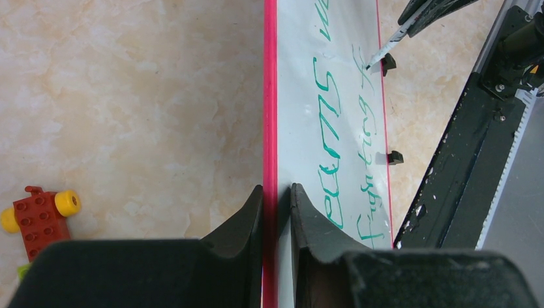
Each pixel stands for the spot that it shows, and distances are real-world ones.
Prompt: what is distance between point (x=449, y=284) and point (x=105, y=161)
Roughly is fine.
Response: It comes to 37cm.

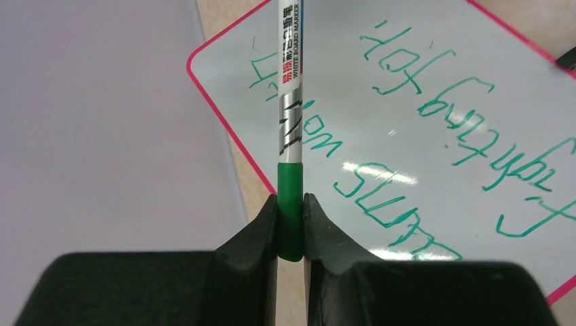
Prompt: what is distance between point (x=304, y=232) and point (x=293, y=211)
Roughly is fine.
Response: It comes to 1cm.

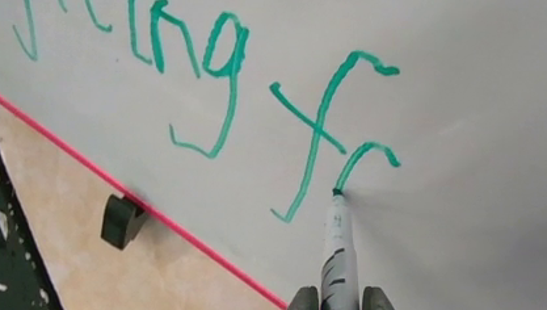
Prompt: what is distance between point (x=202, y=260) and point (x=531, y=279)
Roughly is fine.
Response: It comes to 19cm.

